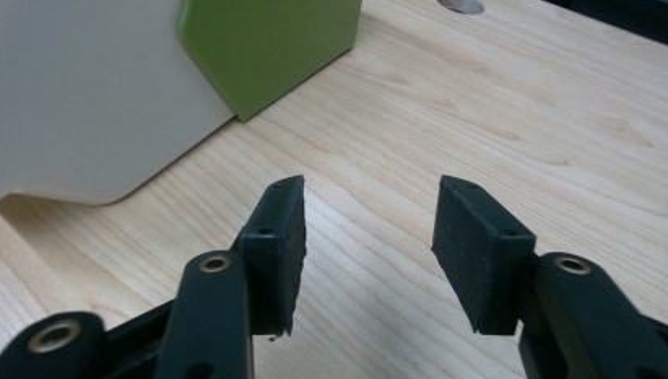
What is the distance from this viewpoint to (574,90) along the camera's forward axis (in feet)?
0.895

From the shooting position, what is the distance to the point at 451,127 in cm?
22.8

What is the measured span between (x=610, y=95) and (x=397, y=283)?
250 mm

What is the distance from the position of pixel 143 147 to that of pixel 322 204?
0.288 feet

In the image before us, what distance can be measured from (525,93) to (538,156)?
2.71 inches

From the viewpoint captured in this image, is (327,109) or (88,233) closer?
(88,233)

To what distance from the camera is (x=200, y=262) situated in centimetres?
6.9

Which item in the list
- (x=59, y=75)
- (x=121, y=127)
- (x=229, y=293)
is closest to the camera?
(x=229, y=293)

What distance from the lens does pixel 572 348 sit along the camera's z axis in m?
0.053

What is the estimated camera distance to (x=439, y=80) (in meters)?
0.260

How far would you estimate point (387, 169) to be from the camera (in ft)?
0.652

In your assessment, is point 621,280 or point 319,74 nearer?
point 621,280

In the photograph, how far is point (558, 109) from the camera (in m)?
0.254

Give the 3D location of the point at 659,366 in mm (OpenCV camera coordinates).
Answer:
(43, 23, 46)

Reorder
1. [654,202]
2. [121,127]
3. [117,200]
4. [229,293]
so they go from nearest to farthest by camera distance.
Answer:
[229,293]
[121,127]
[117,200]
[654,202]

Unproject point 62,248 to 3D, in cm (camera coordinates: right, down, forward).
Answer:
(-11.5, 2.5, 15.0)

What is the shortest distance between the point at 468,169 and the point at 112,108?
180 mm

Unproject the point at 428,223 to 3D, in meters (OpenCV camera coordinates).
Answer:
(0.048, 0.017, 0.179)

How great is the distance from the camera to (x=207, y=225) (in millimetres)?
164

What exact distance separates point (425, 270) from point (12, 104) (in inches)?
6.51

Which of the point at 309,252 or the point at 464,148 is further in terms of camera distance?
the point at 464,148

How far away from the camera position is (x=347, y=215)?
6.95 inches
